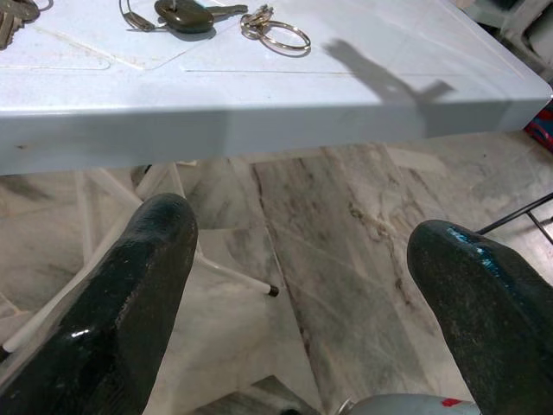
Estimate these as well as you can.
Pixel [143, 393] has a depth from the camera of 7 centimeters.
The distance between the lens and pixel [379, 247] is 114 centimeters.
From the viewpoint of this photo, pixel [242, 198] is 108 centimeters away.
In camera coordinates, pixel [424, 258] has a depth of 10 centimeters.
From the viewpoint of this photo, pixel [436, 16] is 42 centimeters away.
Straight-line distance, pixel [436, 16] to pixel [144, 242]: 47 centimeters.
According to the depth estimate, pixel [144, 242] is 7 centimeters from the camera.
